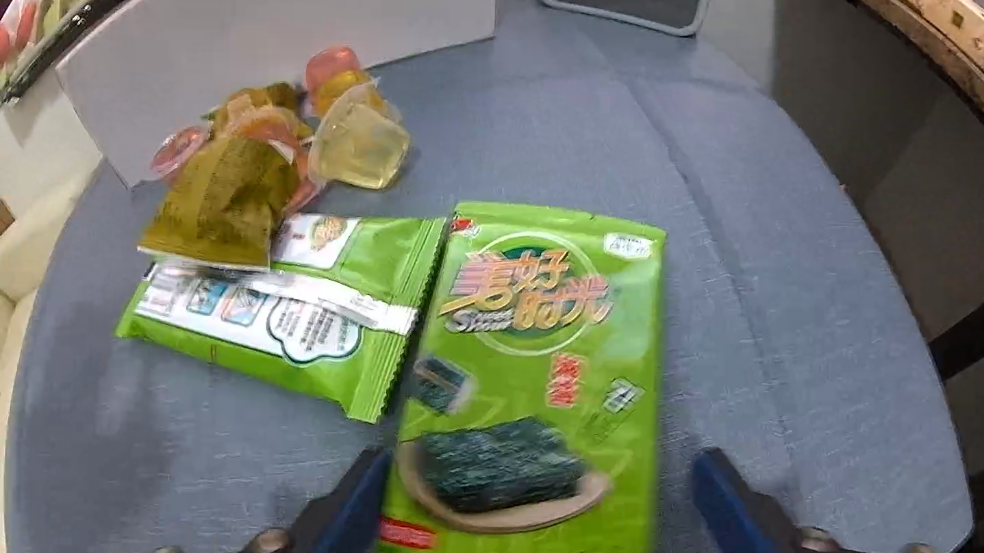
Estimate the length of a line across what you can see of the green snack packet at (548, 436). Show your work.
Real size ≈ 7.0 cm
Opposite edges: (402, 417), (656, 450)
Apparent size = √((656 − 402)² + (450 − 417)²) = 256 px
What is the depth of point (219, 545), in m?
0.100
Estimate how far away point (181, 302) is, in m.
0.118
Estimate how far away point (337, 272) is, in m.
0.129
